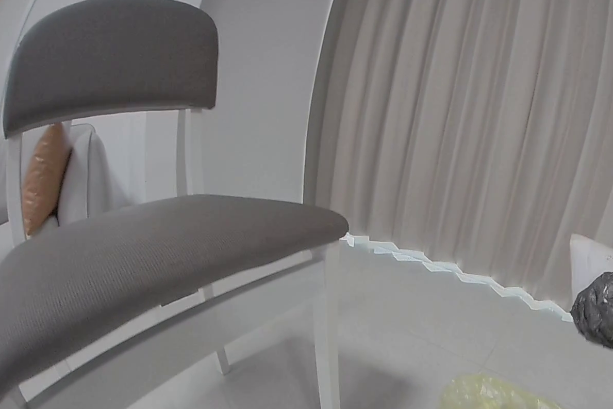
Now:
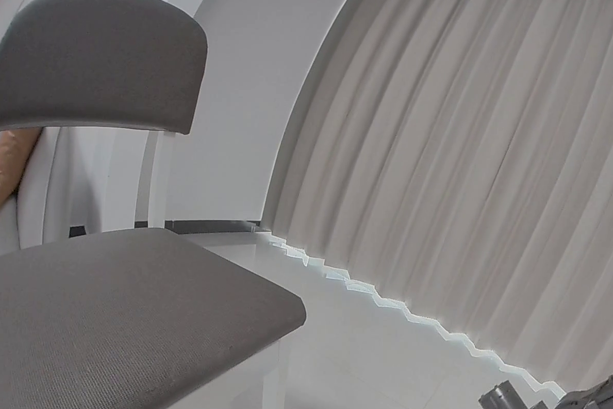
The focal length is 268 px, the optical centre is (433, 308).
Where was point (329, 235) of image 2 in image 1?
[369, 210]
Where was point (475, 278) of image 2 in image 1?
[524, 226]
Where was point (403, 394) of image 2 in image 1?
[465, 347]
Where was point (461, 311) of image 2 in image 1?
[514, 263]
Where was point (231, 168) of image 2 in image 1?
[264, 165]
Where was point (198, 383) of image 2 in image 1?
[230, 275]
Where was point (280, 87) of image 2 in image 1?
[295, 80]
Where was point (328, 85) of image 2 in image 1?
[340, 68]
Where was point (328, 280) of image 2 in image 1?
[376, 255]
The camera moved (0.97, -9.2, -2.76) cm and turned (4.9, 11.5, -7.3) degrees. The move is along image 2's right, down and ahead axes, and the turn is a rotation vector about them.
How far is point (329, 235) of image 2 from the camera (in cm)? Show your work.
Match in image 1: (369, 210)
Lens distortion: too large to triangulate
Depth by eye ≈ 163.6 cm
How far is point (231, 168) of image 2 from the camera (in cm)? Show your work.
Match in image 1: (264, 165)
Lens distortion: too large to triangulate
Depth by eye ≈ 134.1 cm
